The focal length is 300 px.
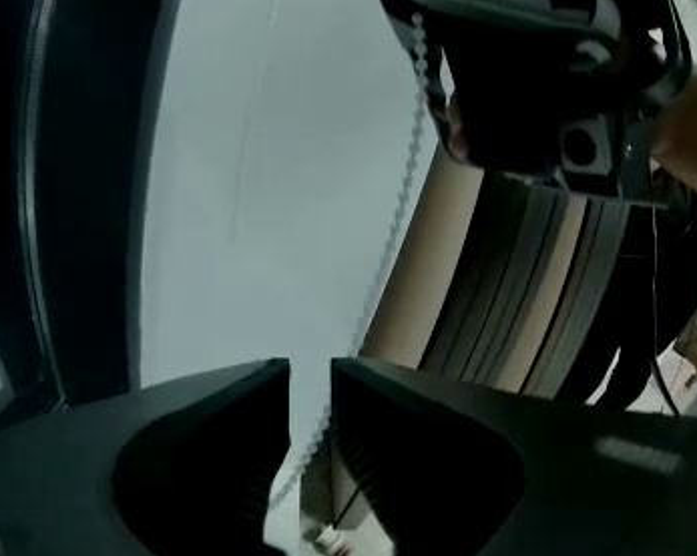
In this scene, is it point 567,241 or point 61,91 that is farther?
point 567,241

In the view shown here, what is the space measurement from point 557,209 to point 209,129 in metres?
0.538

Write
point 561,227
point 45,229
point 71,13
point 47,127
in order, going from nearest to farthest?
point 71,13 → point 47,127 → point 45,229 → point 561,227

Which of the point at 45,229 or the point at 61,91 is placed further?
the point at 45,229

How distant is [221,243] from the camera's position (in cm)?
26.8

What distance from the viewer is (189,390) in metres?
0.075

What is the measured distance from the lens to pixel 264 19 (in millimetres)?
177

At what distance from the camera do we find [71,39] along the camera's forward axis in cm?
13.5

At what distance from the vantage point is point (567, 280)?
1.848 feet

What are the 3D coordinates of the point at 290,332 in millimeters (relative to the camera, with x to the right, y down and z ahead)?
(-62, 60, 327)

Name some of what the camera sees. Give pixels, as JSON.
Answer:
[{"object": "bead cord", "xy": [400, 211]}]

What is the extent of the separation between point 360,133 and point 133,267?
0.258 metres

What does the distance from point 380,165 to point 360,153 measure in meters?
0.021

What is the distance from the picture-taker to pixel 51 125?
6.70 inches

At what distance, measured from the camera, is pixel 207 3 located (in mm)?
162

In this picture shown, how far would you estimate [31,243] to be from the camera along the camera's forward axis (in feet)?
0.737

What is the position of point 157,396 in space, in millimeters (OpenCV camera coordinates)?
(-48, 33, 70)

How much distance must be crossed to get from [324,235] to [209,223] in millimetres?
108
